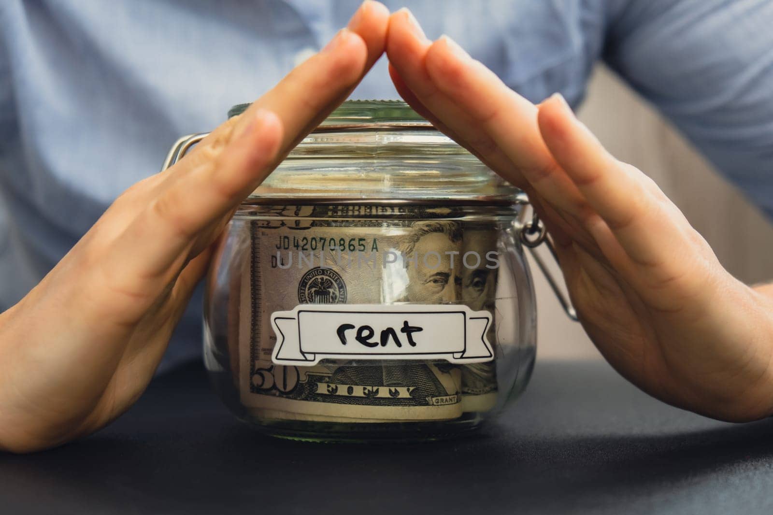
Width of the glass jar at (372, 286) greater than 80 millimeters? Yep
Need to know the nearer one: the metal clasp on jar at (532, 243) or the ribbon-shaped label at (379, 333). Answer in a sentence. The ribbon-shaped label is in front.
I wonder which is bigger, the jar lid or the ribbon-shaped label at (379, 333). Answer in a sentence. The jar lid wins.
